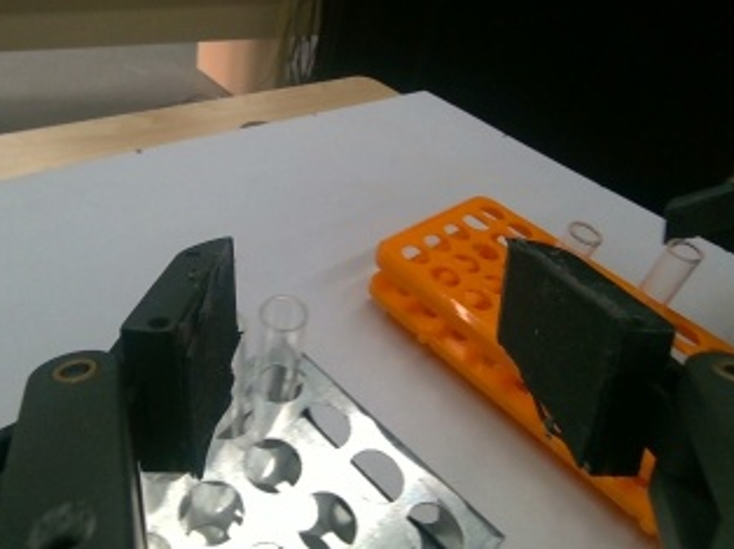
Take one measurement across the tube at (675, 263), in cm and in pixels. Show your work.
Actual size ≈ 2.9 cm
Opposite edges: (652, 295), (691, 243)
Size in the image = √((691 − 652)² + (295 − 243)²) = 65 px
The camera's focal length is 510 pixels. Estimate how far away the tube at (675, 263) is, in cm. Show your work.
Depth = focal length × actual size / size in the image = 510 × 2.9 / 65 = 22.8 cm
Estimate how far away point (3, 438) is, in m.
0.064
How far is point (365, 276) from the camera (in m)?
0.355
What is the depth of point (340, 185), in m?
0.441
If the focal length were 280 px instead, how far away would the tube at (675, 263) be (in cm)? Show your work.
Depth = focal length × actual size / size in the image = 280 × 2.9 / 65 = 12.5 cm
